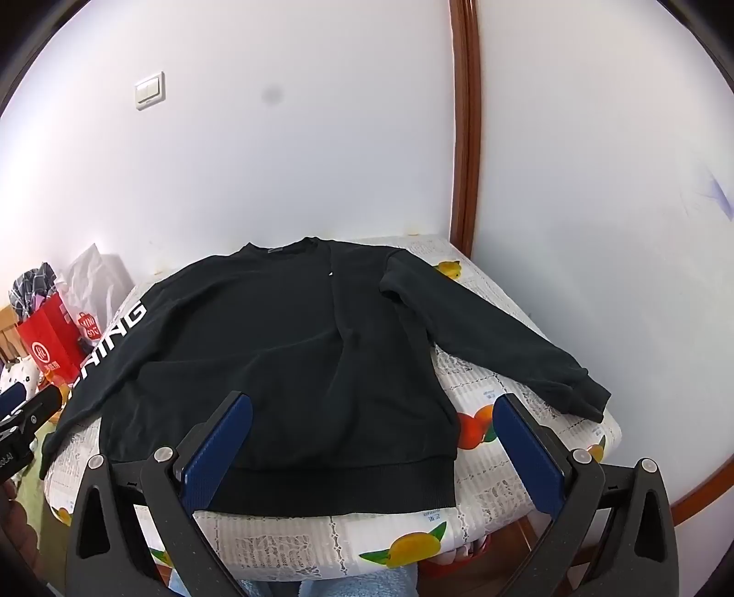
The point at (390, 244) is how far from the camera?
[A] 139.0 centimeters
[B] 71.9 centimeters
[B] 71.9 centimeters
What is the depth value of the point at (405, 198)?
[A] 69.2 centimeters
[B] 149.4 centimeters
[A] 69.2 centimeters
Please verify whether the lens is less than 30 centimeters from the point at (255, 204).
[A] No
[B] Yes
[A] No
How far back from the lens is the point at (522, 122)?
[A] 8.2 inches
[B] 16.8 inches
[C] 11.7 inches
[B] 16.8 inches
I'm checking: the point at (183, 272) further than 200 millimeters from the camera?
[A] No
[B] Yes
[B] Yes
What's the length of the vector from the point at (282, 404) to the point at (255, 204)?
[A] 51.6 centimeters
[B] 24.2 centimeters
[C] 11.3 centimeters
[A] 51.6 centimeters
